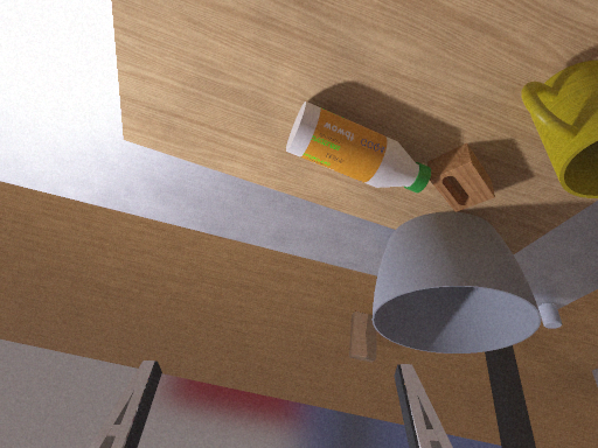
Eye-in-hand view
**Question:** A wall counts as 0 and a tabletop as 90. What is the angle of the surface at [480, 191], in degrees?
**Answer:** approx. 90°

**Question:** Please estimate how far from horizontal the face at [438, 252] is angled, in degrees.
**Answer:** approx. 82°

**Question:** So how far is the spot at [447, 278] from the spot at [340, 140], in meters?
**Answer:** approx. 0.18 m

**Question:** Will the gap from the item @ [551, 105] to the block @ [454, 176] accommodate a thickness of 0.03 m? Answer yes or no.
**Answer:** yes

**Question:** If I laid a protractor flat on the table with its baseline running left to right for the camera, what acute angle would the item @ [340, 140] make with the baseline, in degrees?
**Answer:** approx. 22°

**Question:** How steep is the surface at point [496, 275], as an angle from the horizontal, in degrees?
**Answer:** approx. 86°

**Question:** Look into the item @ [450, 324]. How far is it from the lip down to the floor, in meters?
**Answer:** approx. 0.12 m

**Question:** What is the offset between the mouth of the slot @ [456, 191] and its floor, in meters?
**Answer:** approx. 0.02 m

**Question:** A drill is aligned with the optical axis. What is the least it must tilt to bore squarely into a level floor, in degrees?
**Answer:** approx. 52°

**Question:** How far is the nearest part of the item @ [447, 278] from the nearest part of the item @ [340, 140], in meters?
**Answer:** approx. 0.07 m

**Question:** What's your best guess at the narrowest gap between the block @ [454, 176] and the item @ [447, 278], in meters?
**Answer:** approx. 0.02 m

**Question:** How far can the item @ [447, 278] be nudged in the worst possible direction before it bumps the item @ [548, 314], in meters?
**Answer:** approx. 0.15 m

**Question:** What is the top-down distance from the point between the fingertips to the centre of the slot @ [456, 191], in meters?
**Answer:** approx. 0.21 m

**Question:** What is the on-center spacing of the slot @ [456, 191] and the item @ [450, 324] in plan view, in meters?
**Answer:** approx. 0.14 m

